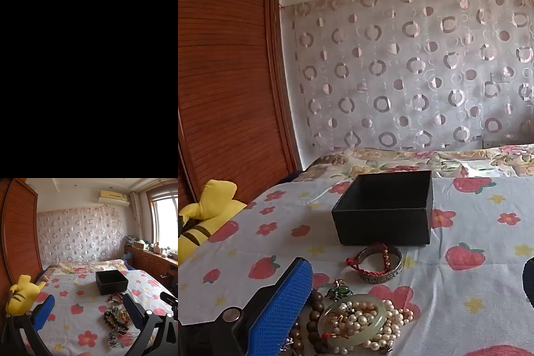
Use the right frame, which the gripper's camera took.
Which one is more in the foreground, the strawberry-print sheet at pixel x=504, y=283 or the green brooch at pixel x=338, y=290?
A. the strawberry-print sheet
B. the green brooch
A. the strawberry-print sheet
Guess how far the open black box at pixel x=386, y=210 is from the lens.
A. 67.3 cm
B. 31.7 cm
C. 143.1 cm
B. 31.7 cm
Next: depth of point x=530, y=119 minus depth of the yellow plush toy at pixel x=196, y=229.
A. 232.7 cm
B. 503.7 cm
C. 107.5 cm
C. 107.5 cm
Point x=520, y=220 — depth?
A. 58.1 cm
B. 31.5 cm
B. 31.5 cm
